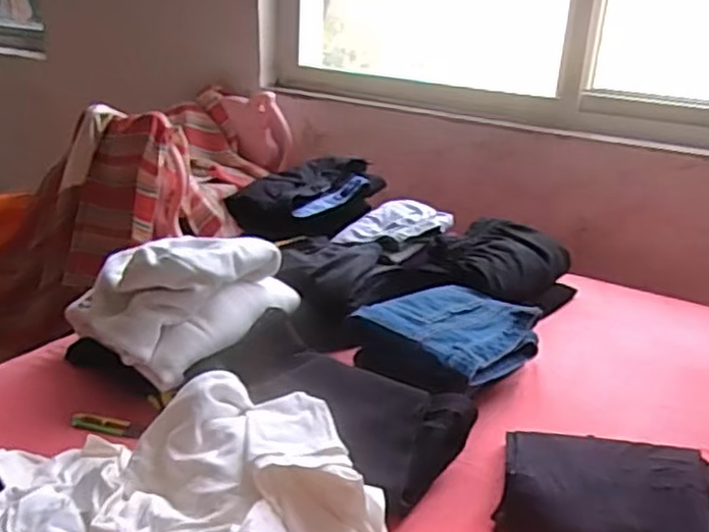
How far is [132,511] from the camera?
2.231 feet

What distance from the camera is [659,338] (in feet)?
3.904

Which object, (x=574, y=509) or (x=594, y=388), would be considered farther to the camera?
(x=594, y=388)

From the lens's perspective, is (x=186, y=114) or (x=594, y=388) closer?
(x=594, y=388)

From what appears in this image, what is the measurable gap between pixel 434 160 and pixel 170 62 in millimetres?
1011

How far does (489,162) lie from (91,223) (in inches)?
39.48

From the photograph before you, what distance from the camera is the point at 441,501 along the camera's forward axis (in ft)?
2.653

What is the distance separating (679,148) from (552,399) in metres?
0.784

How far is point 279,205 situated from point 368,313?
38.2 cm

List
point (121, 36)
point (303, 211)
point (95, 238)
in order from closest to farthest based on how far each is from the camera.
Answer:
point (303, 211) → point (95, 238) → point (121, 36)

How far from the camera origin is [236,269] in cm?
102.8

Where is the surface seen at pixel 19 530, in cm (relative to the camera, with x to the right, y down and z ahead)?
(-31.5, 24.9, 64.5)

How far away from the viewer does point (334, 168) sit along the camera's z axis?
4.921ft

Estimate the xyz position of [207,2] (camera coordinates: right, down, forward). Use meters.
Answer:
(-0.443, -0.795, 2.060)

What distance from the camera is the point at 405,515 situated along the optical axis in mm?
792

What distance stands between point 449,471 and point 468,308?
0.311 metres

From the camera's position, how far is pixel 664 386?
1.072 metres

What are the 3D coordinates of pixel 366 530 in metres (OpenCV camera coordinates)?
(0.013, 0.276, 0.724)

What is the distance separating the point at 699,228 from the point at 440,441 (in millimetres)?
989

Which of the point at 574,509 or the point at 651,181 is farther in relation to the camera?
the point at 651,181

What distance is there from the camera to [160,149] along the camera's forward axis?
60.58 inches

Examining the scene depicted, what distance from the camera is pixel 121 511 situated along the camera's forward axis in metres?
0.678

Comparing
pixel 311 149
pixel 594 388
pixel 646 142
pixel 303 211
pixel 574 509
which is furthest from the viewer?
pixel 311 149
